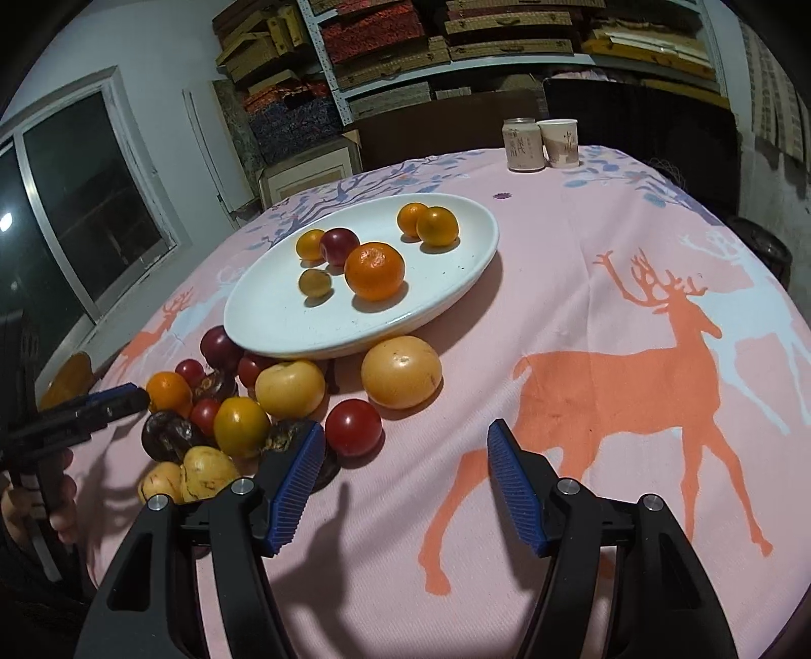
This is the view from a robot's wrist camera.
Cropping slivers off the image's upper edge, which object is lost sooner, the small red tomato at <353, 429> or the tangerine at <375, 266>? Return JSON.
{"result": "the tangerine"}
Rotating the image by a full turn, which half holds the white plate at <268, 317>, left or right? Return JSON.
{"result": "left"}
